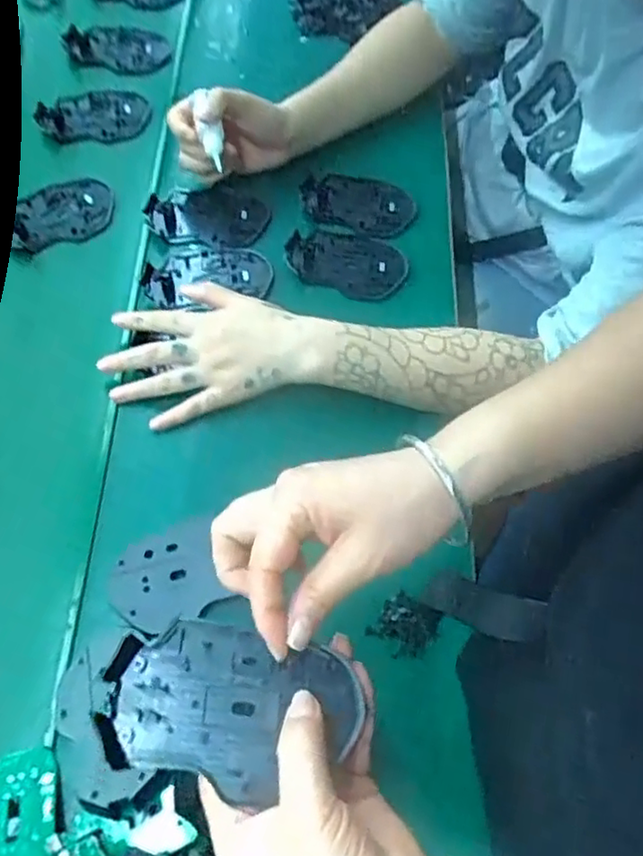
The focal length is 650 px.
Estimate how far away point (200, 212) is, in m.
0.636
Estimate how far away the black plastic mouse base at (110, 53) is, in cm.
74.4
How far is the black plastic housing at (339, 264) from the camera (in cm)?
63.0
